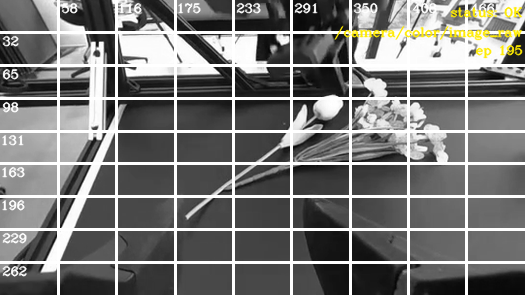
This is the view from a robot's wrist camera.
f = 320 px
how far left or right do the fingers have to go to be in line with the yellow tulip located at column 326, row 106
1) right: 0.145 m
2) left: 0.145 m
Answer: 1
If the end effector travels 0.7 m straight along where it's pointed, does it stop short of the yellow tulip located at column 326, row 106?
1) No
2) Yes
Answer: 1
